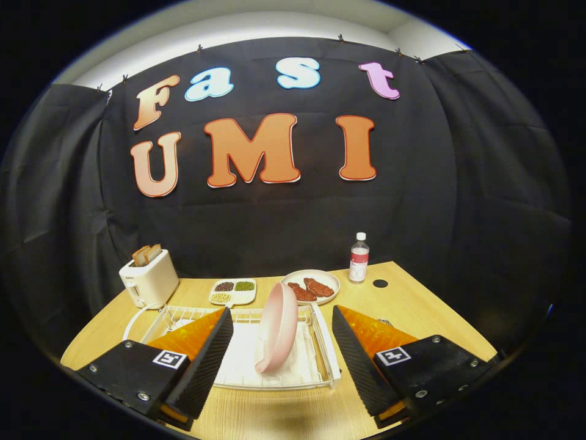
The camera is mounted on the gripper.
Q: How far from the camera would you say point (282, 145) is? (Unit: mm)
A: 670 millimetres.
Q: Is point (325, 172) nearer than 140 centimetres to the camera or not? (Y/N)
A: Y.
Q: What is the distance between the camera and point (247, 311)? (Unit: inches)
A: 15.5 inches.
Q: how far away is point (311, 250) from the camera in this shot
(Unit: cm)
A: 75.4 centimetres.
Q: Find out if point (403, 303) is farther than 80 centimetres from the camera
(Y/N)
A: N.
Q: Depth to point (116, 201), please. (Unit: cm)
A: 62.4 centimetres.
